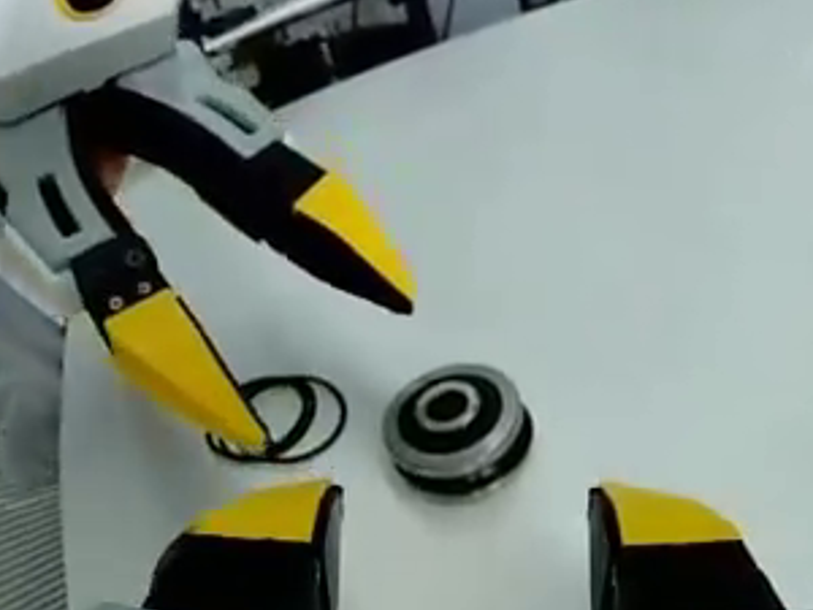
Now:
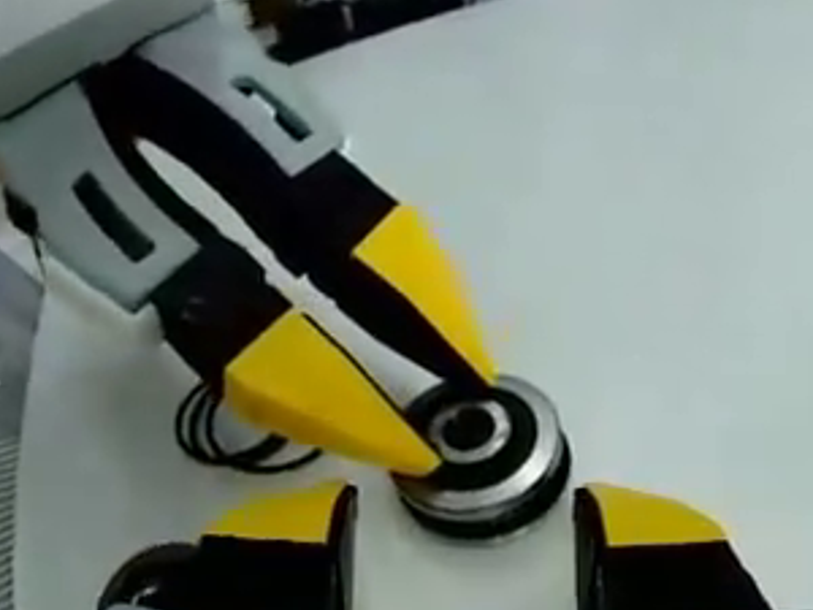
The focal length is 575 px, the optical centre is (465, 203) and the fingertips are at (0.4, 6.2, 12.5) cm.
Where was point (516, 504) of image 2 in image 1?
[488, 462]
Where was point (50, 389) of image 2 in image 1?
[81, 420]
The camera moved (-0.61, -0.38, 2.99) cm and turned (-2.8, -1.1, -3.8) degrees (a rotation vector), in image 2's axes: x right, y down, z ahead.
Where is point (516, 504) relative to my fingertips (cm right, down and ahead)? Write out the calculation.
Match in image 1: (488, 462)
Lens distortion: too large to triangulate
Depth ≈ 11.2 cm
Right of the camera ≈ 1.1 cm
Down from the camera ≈ 6.5 cm
Offset = (right, down, depth) − fingertips = (1.1, 6.5, 11.2) − (0.4, 6.2, 12.5) = (0.7, 0.3, -1.3) cm
Between the fingers? yes
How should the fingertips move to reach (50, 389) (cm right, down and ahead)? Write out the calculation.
Match in image 1: (81, 420)
Lens distortion: too large to triangulate
Depth ≈ 18.8 cm
Right of the camera ≈ -17.6 cm
Down from the camera ≈ 7.9 cm
Offset = (right, down, depth) − fingertips = (-17.6, 7.9, 18.8) − (0.4, 6.2, 12.5) = (-18.0, 1.7, 6.3) cm
Between the fingers? no
